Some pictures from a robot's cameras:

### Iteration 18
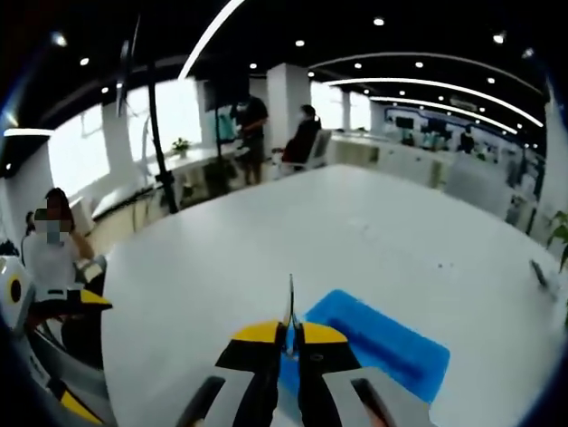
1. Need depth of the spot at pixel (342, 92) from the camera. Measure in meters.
4.51
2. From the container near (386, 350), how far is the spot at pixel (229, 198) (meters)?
0.63
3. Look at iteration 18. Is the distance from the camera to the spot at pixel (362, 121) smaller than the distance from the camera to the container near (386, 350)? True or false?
false
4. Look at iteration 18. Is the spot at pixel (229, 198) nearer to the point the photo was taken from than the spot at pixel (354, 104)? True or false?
true

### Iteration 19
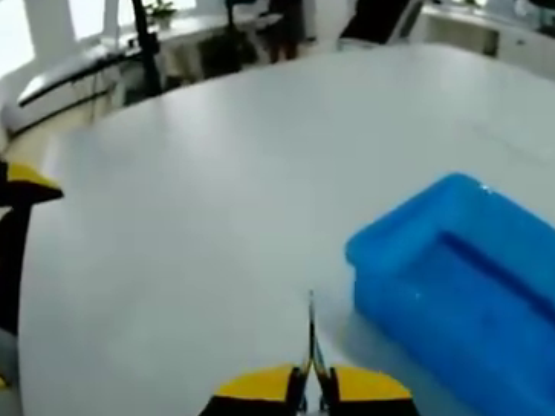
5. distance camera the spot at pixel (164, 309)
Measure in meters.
0.21
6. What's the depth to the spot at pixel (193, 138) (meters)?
0.43
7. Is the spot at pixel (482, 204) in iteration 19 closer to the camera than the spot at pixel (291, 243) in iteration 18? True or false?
true

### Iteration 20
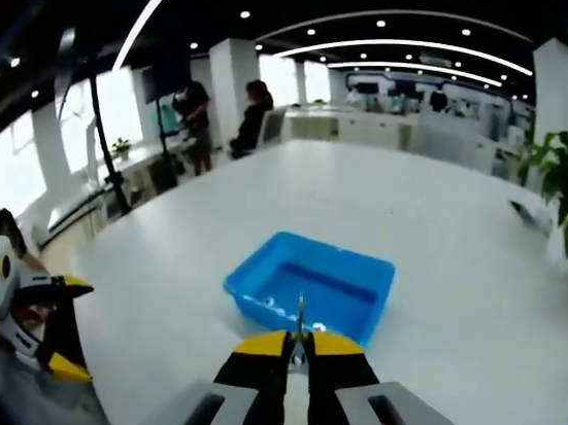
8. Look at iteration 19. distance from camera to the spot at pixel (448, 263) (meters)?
0.21
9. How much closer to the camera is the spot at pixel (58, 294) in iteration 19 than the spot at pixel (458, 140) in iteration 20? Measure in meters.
0.80
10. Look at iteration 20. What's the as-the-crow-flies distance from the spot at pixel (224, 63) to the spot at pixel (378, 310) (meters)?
3.86
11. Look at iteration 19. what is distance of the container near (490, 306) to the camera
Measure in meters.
0.18
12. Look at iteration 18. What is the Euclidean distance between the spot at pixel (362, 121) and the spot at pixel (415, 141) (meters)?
1.82
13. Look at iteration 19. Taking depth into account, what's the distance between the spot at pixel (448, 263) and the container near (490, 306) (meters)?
0.05
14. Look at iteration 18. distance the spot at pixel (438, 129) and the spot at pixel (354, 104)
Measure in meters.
2.54
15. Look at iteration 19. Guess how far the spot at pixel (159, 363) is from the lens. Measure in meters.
0.18
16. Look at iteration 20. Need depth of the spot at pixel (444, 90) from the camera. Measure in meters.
3.19
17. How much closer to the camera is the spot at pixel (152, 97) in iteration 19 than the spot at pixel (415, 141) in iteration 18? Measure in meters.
2.95
